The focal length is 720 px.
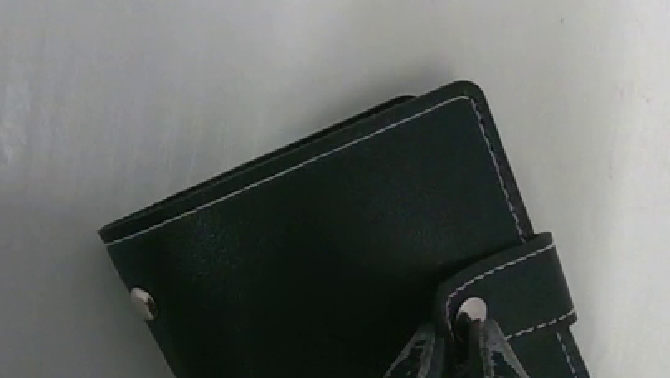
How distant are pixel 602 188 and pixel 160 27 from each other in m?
0.10

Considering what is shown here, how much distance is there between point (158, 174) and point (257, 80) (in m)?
0.03

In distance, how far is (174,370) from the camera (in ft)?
0.45

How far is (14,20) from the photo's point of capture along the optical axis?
0.449 ft

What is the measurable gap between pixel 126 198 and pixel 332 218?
3.8 cm

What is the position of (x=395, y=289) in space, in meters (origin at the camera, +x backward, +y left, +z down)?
(-0.138, -0.012, 0.019)

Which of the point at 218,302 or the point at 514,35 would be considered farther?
the point at 514,35

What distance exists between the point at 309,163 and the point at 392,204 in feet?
0.06

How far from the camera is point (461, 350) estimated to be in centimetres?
13.5

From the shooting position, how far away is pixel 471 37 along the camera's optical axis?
0.511ft

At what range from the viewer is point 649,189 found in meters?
0.17

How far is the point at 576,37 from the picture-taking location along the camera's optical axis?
0.16 meters

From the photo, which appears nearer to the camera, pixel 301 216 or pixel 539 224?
pixel 301 216

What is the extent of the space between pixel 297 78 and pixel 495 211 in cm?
4.7

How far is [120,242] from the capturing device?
13.5cm

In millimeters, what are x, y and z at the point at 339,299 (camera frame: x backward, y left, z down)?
(-137, -1, 21)

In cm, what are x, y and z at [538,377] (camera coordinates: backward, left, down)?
(-14.2, -4.2, 3.9)

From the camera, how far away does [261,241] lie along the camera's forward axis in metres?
0.13

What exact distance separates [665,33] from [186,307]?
12.6 centimetres

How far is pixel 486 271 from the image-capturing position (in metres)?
0.14
